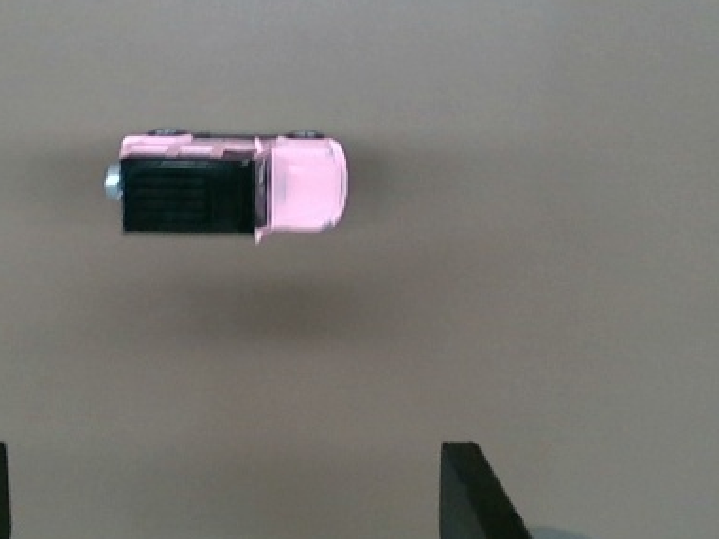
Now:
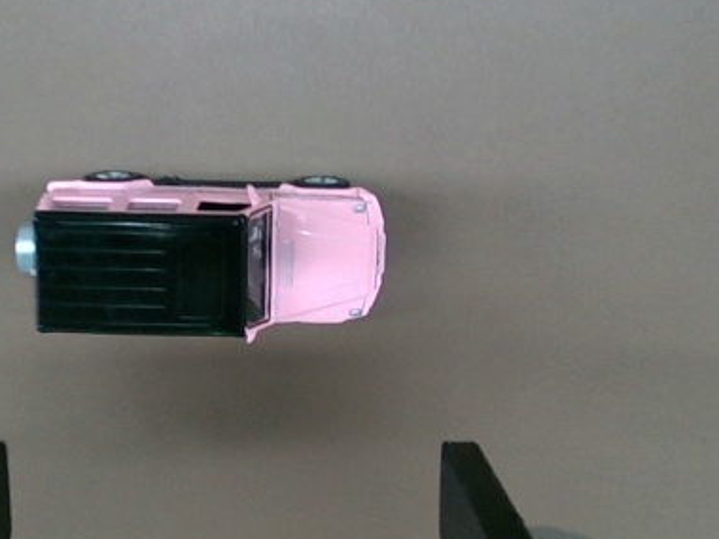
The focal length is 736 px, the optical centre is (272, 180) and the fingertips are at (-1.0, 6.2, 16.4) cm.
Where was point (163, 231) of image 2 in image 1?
[202, 169]
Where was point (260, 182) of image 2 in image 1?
[264, 135]
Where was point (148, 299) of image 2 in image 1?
[193, 211]
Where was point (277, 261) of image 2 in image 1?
[275, 188]
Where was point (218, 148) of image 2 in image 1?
[235, 113]
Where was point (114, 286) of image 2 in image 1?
[172, 203]
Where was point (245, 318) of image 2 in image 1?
[254, 224]
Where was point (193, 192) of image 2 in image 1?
[220, 143]
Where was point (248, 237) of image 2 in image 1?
[256, 172]
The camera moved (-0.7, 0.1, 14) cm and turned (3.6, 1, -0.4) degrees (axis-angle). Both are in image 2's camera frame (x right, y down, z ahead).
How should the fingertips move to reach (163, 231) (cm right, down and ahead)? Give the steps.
In image 1: (202, 169)
Lens distortion: small
Corrected for the turn = (202, 169) rotated by (-3.6, -1, 0.4) degrees = (189, 215)
Disparity in x = 189 - 163 = 26 px
Pixels from centre = 189 - 272 = -83 px
Depth = (focal length · move right - pixels from centre · move ahead) / disparity = (736 · (-0.7) - (-83) · 14) / 26 = (-515.2 - (-1162)) / 26 = 646.8 / 26 = 24.9 cm
Right of the camera = (x - centre x) · depth / focal length = (163 - 272) · 24.9 / 736 = -3.7 cm
Down from the camera = (y - centre y) · depth / focal length = (231 - 180) · 24.9 / 736 = 1.7 cm
From the fingertips = (right, down, depth) - fingertips = (-3.7, 1.7, 24.9) - (-1.0, 6.2, 16.4) = (-2.7, -4.5, 8.5) cm
Would the fingertips close on that exact spot? no
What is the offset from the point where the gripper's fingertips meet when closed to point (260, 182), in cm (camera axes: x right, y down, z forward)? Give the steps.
In image 1: (264, 135)
Lens distortion: small
Corrected for the turn = (264, 135) rotated by (-3.6, -1, 0.4) degrees = (251, 181)
Disparity in x = 251 - 260 = -9 px, too small to triangulate
Depth ≈ 28.8 cm
Right of the camera = (x - centre x) · depth / focal length = (260 - 272) · 28.8 / 736 = -0.5 cm
Down from the camera = (y - centre y) · depth / focal length = (182 - 180) · 28.8 / 736 = 0.1 cm
From the fingertips = (right, down, depth) - fingertips = (-0.5, 0.1, 28.8) - (-1.0, 6.2, 16.4) = (0.5, -6.1, 12.4) cm
Would the fingertips close on that exact spot? no
